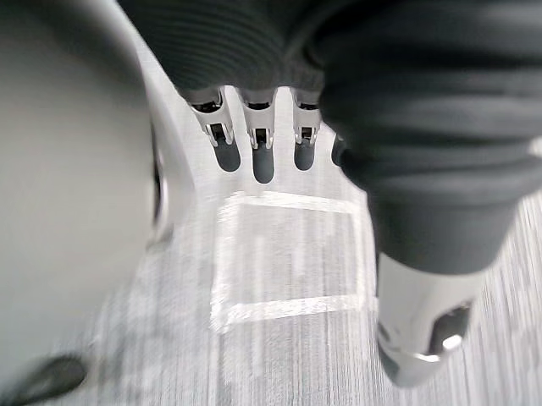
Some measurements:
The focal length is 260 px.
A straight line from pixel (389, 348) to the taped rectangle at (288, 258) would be 589 mm long.
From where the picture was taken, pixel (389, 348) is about 74 mm away.
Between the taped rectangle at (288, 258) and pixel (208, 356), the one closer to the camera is pixel (208, 356).
